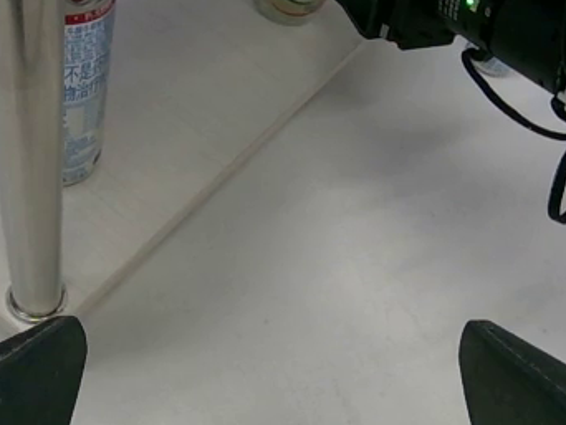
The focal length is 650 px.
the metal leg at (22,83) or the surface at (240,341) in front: The metal leg at (22,83)
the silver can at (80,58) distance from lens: 30.4 centimeters
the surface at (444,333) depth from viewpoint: 47.6 centimeters
